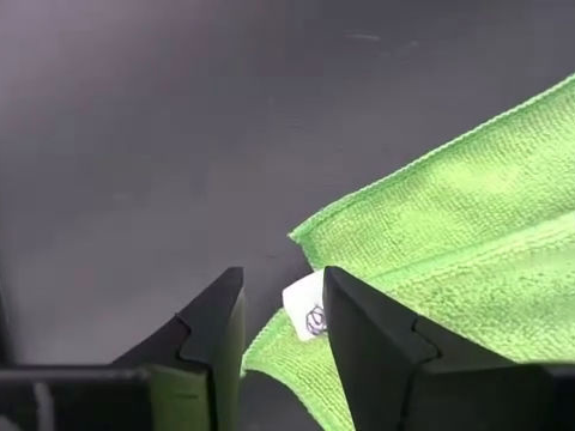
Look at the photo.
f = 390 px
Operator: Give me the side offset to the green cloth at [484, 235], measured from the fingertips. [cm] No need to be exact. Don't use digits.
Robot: eight centimetres right
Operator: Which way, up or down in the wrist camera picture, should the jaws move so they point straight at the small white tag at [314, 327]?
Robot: down
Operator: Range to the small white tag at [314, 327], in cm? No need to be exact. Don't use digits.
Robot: fourteen centimetres
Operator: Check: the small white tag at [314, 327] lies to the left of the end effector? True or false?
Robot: false
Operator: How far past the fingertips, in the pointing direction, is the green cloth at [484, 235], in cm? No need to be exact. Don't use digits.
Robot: four centimetres
